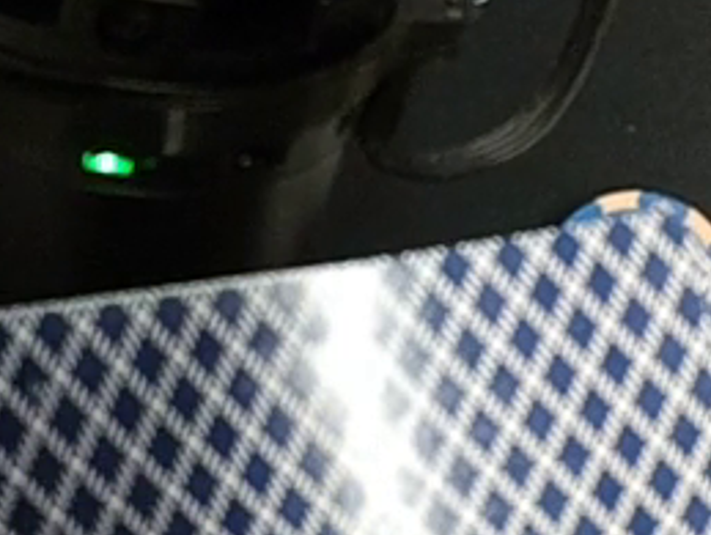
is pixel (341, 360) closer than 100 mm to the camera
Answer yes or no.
Yes
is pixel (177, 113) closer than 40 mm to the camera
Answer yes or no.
No
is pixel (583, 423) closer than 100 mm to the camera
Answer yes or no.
Yes
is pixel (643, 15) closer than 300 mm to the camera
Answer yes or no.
Yes
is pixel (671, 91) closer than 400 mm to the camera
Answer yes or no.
Yes
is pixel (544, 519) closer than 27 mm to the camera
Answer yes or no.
No
